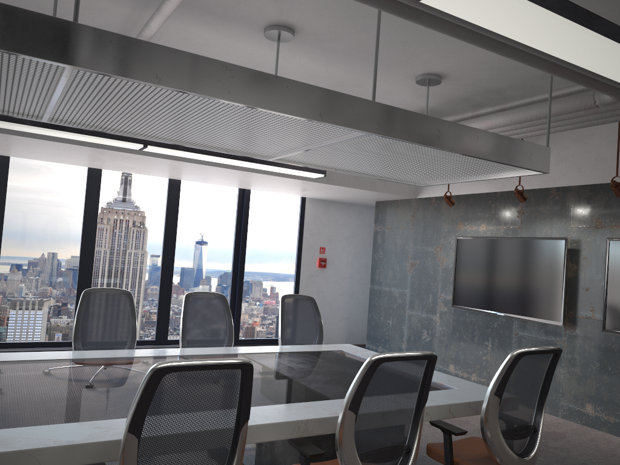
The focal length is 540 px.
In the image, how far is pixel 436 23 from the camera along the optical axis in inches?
110

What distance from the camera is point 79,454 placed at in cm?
212

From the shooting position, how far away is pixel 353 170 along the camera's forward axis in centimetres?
461

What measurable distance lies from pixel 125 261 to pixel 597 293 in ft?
20.0

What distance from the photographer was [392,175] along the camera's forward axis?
475 cm

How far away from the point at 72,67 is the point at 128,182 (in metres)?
5.75

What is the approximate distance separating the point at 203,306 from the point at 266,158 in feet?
4.69

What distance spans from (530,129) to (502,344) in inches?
115

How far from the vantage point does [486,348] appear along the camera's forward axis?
22.2 ft

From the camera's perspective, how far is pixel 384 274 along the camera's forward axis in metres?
8.60

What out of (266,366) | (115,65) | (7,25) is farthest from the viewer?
(266,366)

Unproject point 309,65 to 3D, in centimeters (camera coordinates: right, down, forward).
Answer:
(-1, -158, 509)

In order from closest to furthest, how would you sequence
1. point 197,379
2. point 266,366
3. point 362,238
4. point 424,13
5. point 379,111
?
point 197,379, point 424,13, point 379,111, point 266,366, point 362,238

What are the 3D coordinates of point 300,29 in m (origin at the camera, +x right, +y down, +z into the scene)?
(-0.08, -1.62, 4.28)

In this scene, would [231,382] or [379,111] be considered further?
[379,111]

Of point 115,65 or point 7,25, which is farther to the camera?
point 115,65

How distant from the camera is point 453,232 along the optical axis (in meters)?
7.40

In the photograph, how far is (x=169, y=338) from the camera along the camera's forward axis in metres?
8.16

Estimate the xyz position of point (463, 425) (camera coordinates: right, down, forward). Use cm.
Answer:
(151, 190, 528)

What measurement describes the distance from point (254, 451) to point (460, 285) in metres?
3.87

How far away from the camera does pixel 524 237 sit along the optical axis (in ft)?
20.5

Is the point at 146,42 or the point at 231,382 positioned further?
the point at 146,42

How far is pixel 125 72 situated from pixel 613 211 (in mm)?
5050
